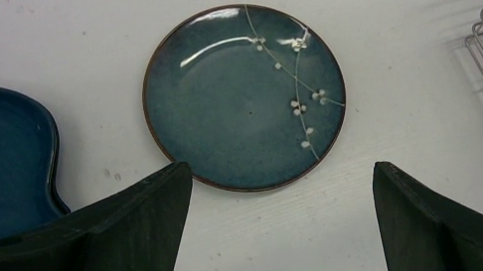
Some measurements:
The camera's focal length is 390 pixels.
Which way should the camera turn, right or left, for the dark blue plate located at (18, 201) to still be visible after whatever is at the centre of the current view has left the frame? left
Is the right half of the image free of the part of the dark blue plate located at (18, 201)? yes
